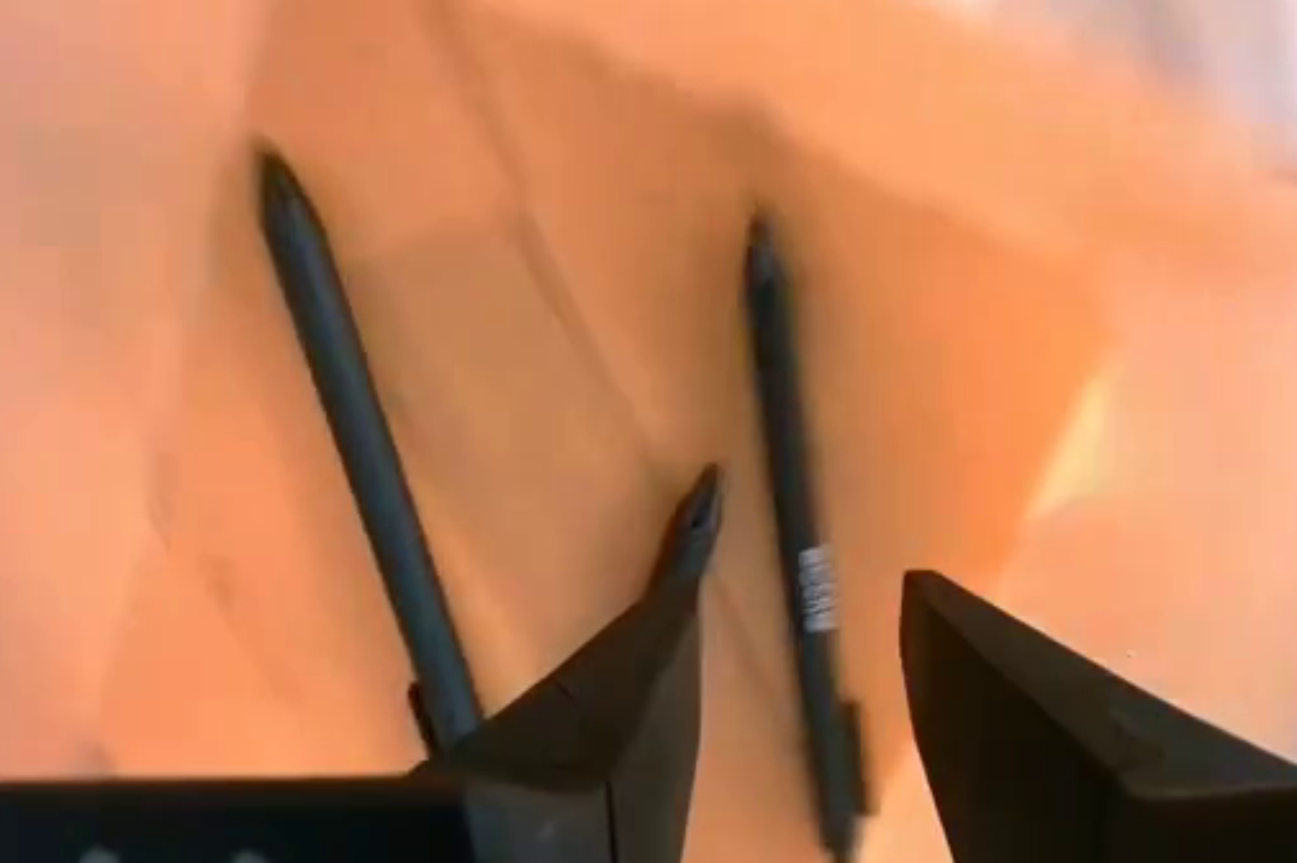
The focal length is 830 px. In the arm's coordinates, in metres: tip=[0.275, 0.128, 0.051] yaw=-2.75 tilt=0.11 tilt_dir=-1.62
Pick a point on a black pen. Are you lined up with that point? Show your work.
Black pen: pixel (805, 553)
Spot straight below the gripper: (767, 474)
Gap right in the picture ~ 0.009 m
Gap up in the picture ~ -0.018 m
Picture right, in the arm's axes = (cos(yaw), sin(yaw)) = (cos(-2.75), sin(-2.75)) = (-0.924, -0.382)
Picture up, in the arm's axes = (-sin(yaw), cos(yaw)) = (0.382, -0.924)
Move = gap right * picture right + gap up * picture up = 0.009 * (-0.924, -0.382) + (-0.018) * (0.382, -0.924) = (-0.015, 0.013) m
New position = tip + move = (0.275, 0.128) + (-0.015, 0.013) = (0.260, 0.141) m
Length of the move = sqrt((-0.015)**2 + 0.013**2) = 0.01985 m
Lined up (within 0.02 m)? 0.01985 < 0.02, so yes
